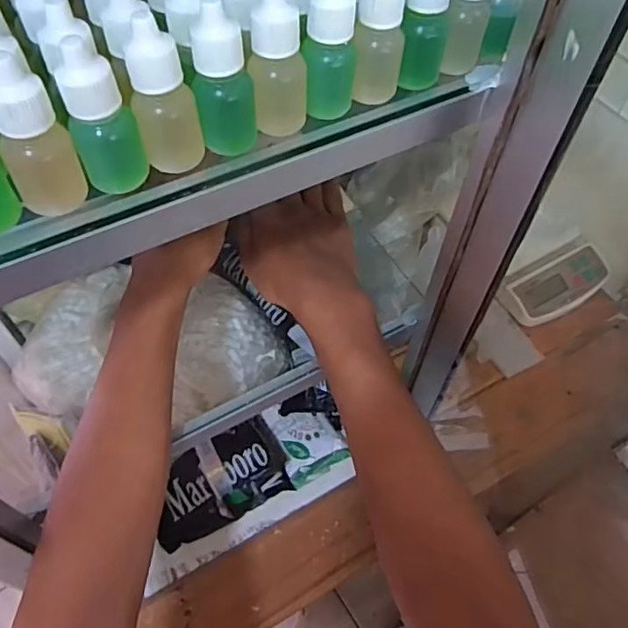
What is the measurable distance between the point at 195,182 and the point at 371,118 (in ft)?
0.285

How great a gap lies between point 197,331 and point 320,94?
1.115 feet

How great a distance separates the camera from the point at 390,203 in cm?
69.4

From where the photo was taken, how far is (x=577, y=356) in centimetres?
72.4

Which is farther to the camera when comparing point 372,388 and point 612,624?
point 612,624

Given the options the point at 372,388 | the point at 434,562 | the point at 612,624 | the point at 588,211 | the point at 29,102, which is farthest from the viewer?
the point at 588,211

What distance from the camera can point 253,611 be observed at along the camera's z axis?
560mm

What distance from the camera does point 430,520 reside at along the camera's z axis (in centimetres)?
35.2

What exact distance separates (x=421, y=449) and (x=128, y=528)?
0.182 metres

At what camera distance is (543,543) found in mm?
669

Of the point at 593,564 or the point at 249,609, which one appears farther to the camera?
the point at 593,564

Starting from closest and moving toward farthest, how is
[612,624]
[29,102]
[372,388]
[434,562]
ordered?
[29,102] → [434,562] → [372,388] → [612,624]

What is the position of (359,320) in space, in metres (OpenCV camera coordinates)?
(0.032, 0.005, 0.402)

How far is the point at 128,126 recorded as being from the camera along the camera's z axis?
8.16 inches

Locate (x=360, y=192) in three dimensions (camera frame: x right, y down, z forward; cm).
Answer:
(6.0, -15.7, 73.5)

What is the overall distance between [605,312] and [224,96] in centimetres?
70.8

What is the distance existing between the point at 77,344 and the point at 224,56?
0.402 m

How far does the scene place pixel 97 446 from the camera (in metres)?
0.339

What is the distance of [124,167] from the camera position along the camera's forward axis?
0.698 feet

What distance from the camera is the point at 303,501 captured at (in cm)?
57.6

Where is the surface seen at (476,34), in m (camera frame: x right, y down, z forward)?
(0.074, -0.127, 0.259)

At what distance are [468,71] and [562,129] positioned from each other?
0.065 metres
